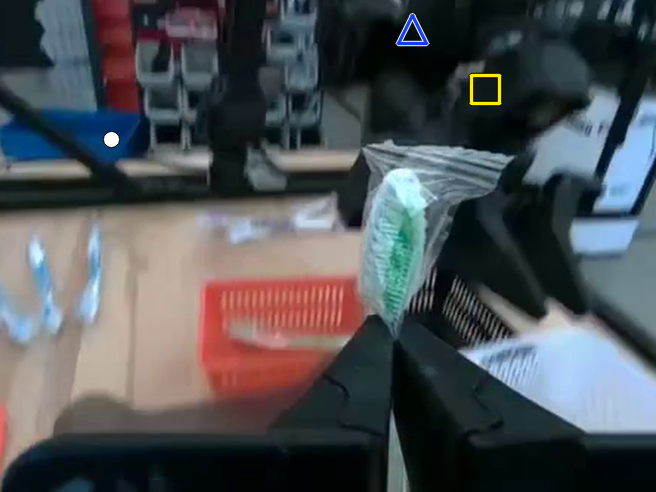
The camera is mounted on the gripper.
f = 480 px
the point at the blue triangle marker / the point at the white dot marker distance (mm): 2006
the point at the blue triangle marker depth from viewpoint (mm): 300
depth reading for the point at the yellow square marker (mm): 268
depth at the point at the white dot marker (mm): 2031
